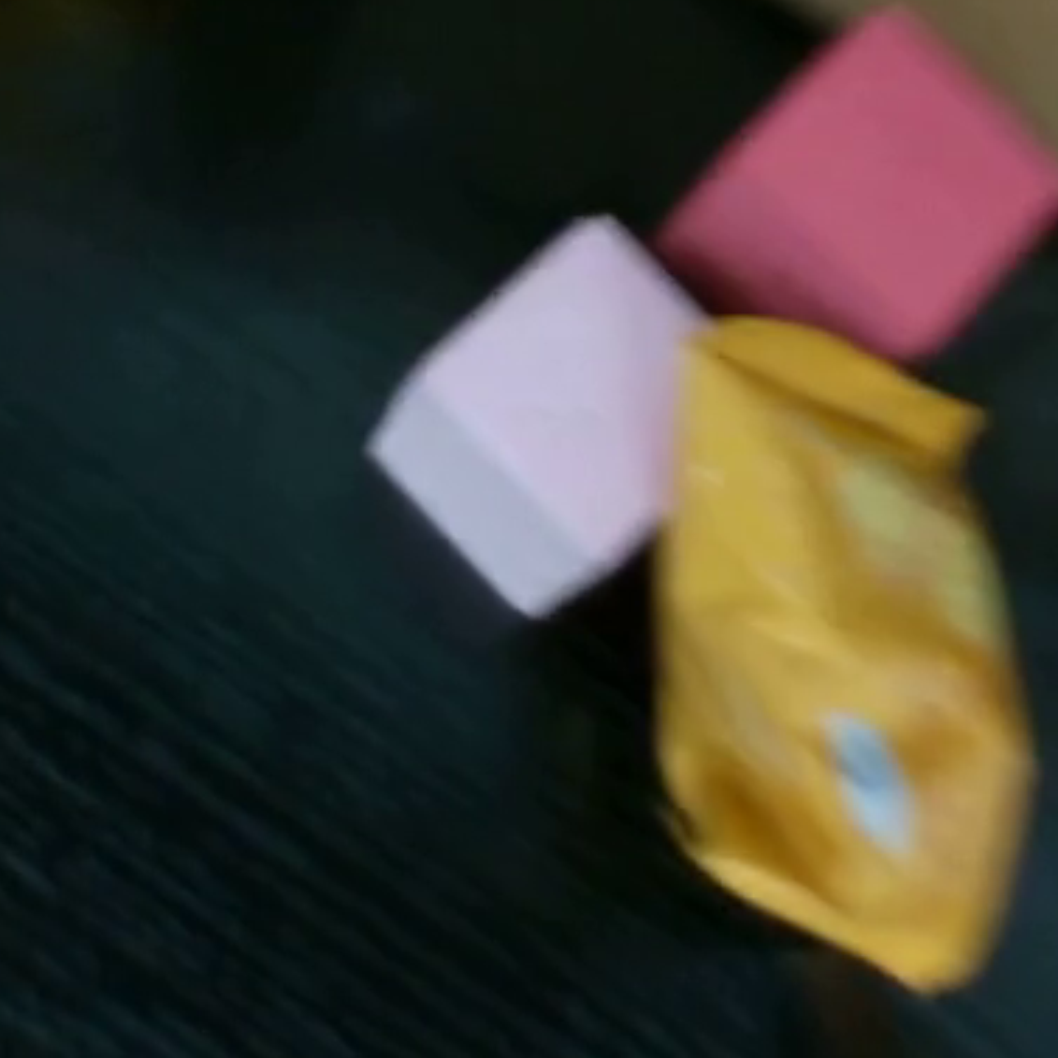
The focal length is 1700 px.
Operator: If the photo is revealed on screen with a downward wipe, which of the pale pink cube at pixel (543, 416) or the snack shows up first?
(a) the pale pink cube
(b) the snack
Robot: a
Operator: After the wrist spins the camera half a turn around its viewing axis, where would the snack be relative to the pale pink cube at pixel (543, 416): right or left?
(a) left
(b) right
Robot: a
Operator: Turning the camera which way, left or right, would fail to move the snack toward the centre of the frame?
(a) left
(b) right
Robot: a
